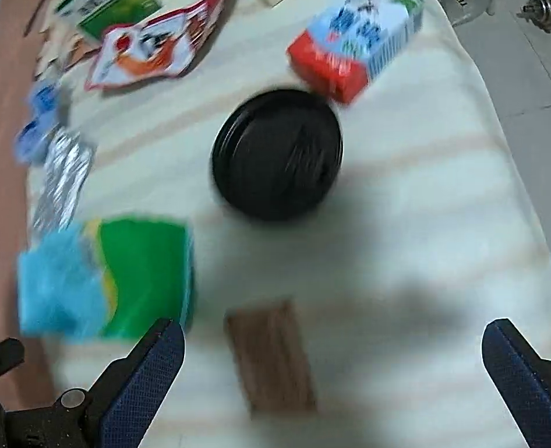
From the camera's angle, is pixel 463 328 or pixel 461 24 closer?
pixel 463 328

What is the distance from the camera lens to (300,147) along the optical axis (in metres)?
0.224

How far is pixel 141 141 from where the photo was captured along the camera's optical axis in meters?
0.285

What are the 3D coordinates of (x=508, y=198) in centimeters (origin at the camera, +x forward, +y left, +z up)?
(18.9, -14.4, 1.6)

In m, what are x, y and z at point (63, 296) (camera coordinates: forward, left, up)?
(0.246, 0.171, -0.056)

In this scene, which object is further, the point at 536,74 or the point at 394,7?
the point at 536,74

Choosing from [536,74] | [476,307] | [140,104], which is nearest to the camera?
[476,307]

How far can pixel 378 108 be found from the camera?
22.2 centimetres

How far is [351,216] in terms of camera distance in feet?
0.718

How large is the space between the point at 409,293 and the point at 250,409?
13.3cm

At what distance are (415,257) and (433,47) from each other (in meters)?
0.150

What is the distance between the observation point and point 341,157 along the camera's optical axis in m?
0.214

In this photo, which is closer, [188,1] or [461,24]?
[188,1]

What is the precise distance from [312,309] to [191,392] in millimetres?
114

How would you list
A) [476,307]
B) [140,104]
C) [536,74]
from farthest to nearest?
[536,74], [140,104], [476,307]

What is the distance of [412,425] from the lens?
7.40 inches

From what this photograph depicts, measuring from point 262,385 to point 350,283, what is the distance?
0.091 m

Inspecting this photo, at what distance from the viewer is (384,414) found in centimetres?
19.5

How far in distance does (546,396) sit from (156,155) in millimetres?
286

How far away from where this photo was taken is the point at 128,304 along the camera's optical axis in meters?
0.217

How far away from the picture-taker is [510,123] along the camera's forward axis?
0.827 meters

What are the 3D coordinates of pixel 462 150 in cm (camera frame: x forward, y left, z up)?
(20.1, -11.6, 4.7)

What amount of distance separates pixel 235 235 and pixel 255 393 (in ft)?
0.357
